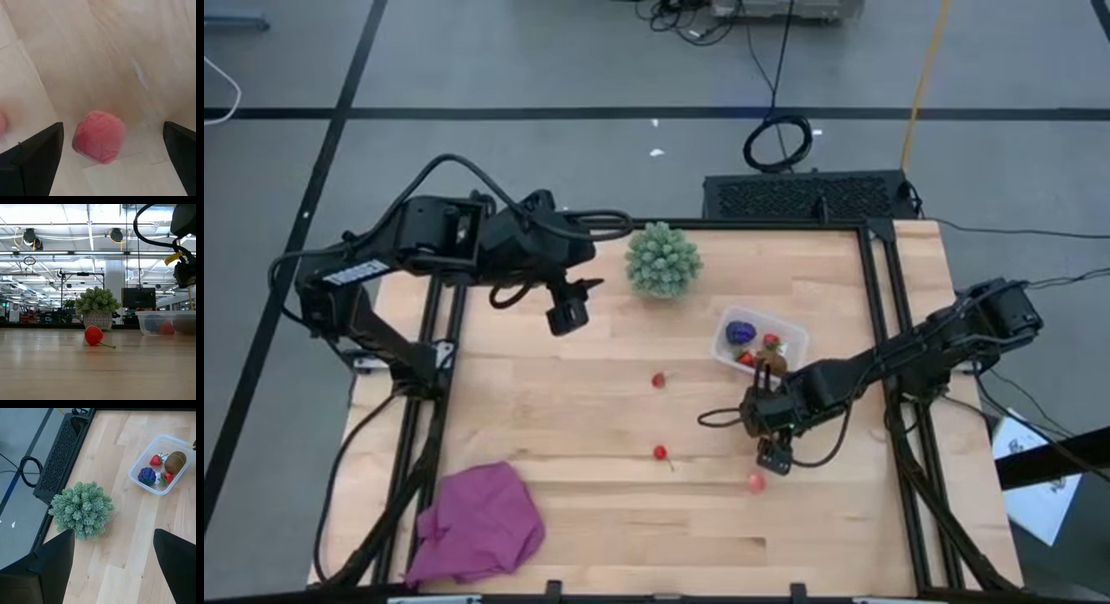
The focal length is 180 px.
<question>sideways move needed to align with the pink round fruit at (99, 136), in cm? Format: JSON Use signs: + is right.</question>
<answer>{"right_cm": -0.8}</answer>
